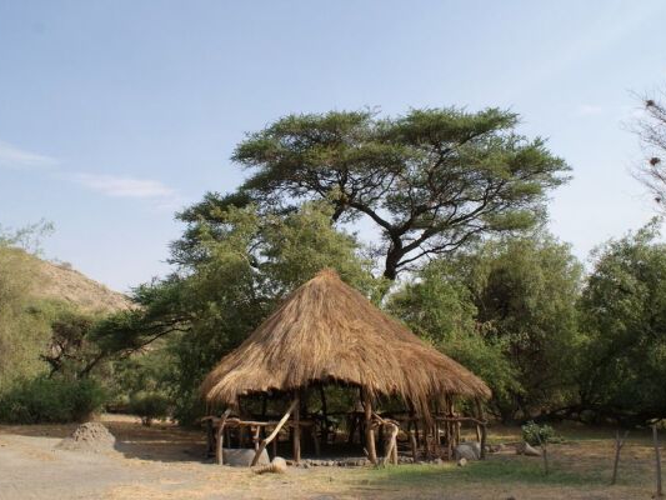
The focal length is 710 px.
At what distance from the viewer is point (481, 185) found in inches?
833

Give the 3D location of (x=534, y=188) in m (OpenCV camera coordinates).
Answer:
(5.92, -1.82, 21.01)

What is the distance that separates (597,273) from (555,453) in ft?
25.4

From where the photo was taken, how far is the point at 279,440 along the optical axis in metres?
18.1

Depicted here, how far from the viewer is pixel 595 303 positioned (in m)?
20.9

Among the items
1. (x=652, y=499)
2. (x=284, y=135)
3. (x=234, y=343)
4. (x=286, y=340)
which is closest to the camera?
(x=652, y=499)

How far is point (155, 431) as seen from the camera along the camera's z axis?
20.4 m

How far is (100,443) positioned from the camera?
14.6 meters

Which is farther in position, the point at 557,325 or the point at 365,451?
the point at 557,325

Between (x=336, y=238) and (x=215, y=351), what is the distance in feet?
14.0

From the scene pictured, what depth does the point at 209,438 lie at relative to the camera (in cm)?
1445

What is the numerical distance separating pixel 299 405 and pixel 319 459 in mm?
1099

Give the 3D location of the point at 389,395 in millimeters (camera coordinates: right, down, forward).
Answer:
(1042, 2699, 13183)

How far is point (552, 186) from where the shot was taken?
70.8ft

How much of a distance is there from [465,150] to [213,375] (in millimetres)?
10232

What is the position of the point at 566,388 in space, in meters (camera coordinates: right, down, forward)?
(7.26, 4.29, 22.17)

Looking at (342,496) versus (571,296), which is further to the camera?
(571,296)

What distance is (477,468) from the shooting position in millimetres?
12435

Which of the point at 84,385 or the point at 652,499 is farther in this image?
the point at 84,385

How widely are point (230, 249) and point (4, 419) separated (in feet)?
30.8

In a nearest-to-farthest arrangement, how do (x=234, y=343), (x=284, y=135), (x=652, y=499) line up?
(x=652, y=499), (x=234, y=343), (x=284, y=135)

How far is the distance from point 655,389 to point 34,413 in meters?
17.7

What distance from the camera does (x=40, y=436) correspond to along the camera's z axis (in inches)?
670
